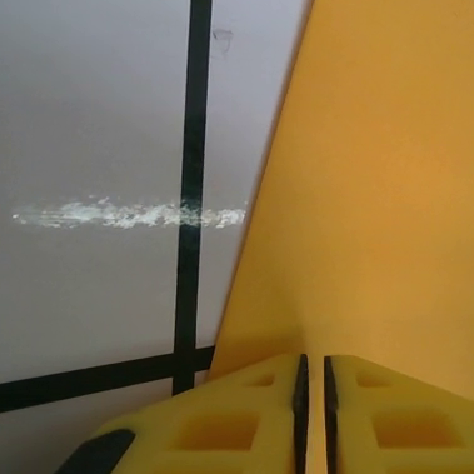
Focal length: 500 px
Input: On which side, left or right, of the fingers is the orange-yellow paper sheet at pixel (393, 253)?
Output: Right
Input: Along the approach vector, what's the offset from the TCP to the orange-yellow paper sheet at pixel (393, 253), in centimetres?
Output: Approximately 2.8 centimetres
